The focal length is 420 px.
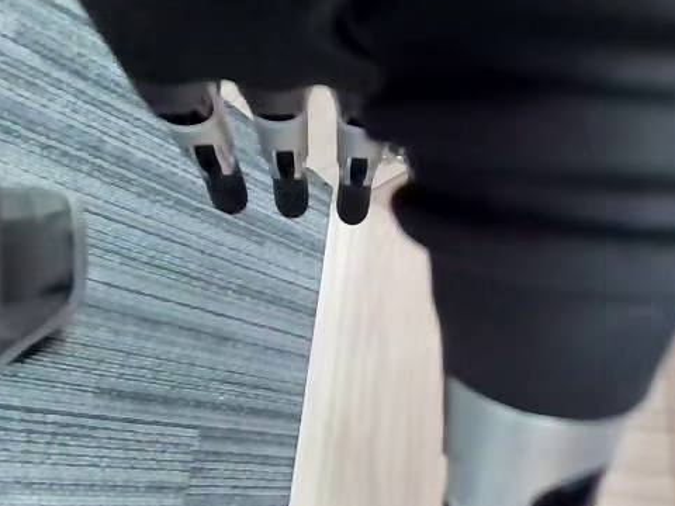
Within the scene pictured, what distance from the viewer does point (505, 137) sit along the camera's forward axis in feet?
0.14

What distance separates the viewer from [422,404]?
489 mm

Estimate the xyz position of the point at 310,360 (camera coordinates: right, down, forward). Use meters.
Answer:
(-0.033, 0.128, 0.494)

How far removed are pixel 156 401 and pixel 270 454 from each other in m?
0.13

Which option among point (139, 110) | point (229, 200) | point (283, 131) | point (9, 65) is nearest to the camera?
point (283, 131)

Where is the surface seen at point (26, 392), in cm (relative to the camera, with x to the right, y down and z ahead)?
(-24.7, 11.1, 33.2)

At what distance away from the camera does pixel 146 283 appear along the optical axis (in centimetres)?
41.0

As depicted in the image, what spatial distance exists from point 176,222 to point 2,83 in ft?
0.58

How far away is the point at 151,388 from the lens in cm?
38.6

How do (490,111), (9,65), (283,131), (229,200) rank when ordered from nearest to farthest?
(490,111) < (283,131) < (229,200) < (9,65)

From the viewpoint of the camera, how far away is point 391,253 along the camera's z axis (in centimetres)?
51.8

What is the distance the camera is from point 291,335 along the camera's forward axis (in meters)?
0.49

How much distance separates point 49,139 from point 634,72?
18.12 inches

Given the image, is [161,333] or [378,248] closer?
[161,333]

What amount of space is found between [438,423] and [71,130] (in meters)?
0.49

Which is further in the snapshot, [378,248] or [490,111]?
[378,248]

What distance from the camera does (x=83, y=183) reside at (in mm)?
401

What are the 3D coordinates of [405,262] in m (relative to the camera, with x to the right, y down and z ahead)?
(0.085, 0.011, 0.526)

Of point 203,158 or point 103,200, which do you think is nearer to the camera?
point 203,158

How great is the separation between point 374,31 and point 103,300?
402mm

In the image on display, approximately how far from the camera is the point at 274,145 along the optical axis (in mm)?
141

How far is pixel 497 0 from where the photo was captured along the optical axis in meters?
0.04

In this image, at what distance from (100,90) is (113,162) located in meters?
0.07
